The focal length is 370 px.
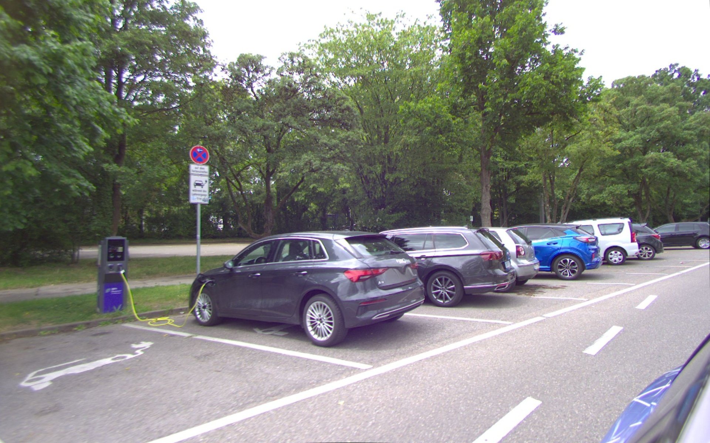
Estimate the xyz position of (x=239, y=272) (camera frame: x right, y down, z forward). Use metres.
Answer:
(-1.68, 0.81, 5.57)

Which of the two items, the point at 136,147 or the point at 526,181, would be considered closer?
the point at 136,147

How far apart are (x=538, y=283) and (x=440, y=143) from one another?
860cm

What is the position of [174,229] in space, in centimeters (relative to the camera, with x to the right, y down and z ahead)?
(-1613, 107, 3368)

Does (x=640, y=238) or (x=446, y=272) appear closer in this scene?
(x=446, y=272)

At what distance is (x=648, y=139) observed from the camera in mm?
25234

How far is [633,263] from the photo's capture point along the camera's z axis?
12810 mm

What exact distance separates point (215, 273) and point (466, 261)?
4326 millimetres

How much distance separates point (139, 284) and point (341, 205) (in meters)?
24.3

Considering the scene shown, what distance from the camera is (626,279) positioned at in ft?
29.4

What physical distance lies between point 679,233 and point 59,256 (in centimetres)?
2945

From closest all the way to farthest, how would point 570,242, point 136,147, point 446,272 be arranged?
point 446,272, point 570,242, point 136,147

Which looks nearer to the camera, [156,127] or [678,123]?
[156,127]

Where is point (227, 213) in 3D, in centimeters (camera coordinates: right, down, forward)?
(-1152, -35, 3438)

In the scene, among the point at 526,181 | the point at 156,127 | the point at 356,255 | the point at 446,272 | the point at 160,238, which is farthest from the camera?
the point at 160,238

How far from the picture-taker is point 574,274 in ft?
31.4

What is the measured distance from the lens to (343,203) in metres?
33.1

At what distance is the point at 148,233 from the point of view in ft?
109

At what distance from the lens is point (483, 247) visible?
21.7 feet

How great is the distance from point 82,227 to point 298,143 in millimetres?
8394

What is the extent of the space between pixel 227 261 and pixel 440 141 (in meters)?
10.4

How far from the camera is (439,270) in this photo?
6.84 metres

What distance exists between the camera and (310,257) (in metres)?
4.84
